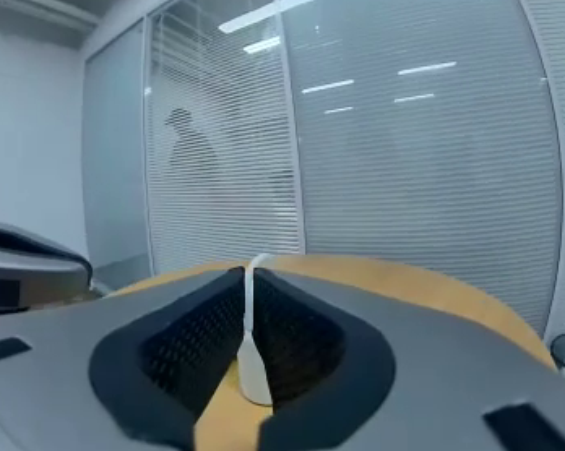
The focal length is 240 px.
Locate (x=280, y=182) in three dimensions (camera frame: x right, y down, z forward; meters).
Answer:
(-0.009, -0.189, 1.084)

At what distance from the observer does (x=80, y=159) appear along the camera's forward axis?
184.6cm

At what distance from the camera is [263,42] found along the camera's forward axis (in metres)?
0.94

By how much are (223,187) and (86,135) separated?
1693mm

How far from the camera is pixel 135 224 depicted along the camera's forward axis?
1598 mm

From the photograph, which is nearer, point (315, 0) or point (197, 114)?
point (315, 0)

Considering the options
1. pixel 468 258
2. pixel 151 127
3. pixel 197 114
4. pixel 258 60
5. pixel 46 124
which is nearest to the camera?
pixel 468 258

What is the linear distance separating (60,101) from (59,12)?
87.9cm

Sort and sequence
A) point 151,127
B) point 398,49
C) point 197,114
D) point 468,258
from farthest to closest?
1. point 151,127
2. point 197,114
3. point 468,258
4. point 398,49

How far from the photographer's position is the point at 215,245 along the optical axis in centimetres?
131.5

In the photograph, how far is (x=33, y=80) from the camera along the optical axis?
51.22 inches

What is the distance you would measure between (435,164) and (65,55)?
3157 mm

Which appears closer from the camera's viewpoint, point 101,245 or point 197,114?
point 197,114

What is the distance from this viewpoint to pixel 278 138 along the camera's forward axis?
103.8cm

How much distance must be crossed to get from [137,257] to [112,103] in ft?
4.09

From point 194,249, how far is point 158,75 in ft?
3.77

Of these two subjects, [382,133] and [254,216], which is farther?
[254,216]

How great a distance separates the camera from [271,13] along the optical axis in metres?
0.89

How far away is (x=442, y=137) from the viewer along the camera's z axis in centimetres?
79.5

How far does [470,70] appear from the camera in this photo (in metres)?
0.68

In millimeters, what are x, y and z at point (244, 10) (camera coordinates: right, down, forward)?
(-176, -1100, 930)

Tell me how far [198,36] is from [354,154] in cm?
112.3

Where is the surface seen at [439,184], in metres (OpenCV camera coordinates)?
(0.586, -0.124, 0.843)
